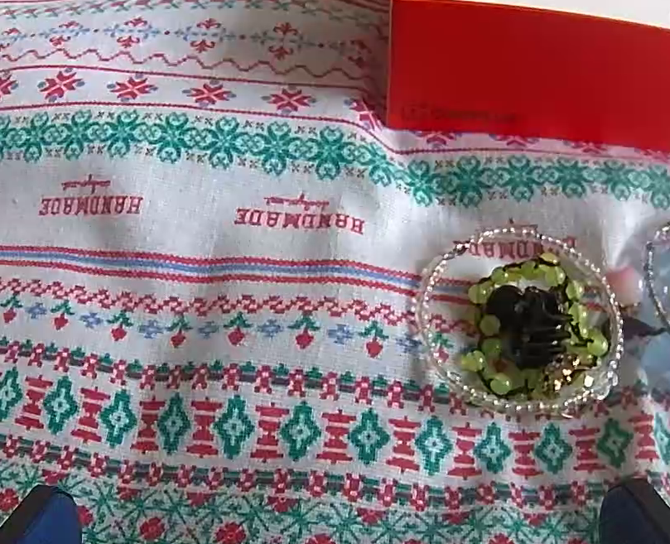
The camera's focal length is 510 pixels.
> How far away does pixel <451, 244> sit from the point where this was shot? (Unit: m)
0.196 metres
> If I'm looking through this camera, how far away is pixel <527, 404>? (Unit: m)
0.160 metres
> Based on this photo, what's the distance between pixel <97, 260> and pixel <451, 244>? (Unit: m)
0.115 metres
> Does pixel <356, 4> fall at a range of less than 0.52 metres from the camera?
yes
